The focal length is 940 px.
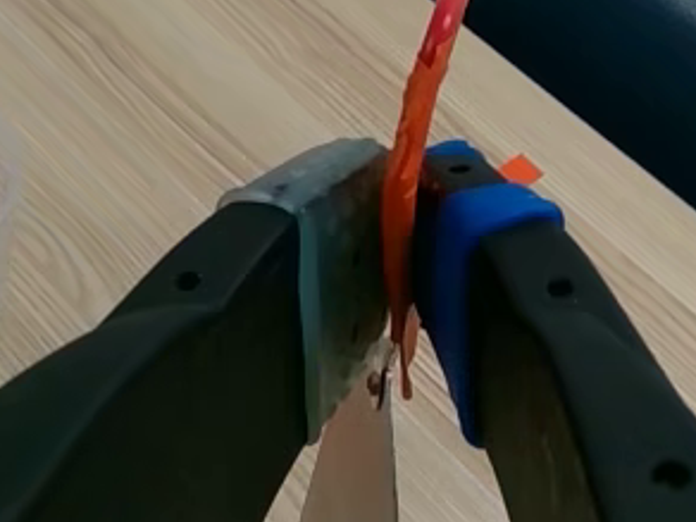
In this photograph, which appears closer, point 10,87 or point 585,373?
point 585,373

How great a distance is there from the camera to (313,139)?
521 millimetres

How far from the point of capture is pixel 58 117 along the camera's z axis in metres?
0.489

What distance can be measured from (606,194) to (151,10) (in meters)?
0.289

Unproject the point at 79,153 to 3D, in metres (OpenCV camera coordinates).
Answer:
(-0.130, -0.054, 0.480)

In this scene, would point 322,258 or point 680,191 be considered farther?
point 680,191

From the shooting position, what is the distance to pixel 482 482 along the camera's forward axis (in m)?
0.416

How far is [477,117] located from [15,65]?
0.257 meters

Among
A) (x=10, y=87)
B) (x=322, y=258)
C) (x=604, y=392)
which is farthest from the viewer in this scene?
(x=10, y=87)

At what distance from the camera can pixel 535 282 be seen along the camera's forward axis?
8.8 centimetres

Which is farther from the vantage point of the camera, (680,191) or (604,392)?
(680,191)

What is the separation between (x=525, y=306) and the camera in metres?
0.084

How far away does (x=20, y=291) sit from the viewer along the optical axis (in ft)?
1.401

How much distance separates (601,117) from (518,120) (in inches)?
3.13

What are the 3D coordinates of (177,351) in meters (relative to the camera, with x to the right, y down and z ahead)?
(-0.014, 0.007, 0.081)

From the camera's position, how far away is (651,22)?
23.13 inches

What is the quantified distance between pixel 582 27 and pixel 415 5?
11.4 cm

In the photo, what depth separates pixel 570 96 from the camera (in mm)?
621

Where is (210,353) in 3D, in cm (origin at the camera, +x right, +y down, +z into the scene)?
(-1.2, 0.8, 8.6)

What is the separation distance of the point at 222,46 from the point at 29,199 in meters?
0.152

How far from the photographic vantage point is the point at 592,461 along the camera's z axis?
0.214 ft

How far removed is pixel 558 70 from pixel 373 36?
0.442ft

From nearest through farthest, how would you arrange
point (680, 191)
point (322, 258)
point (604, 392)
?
point (604, 392) < point (322, 258) < point (680, 191)
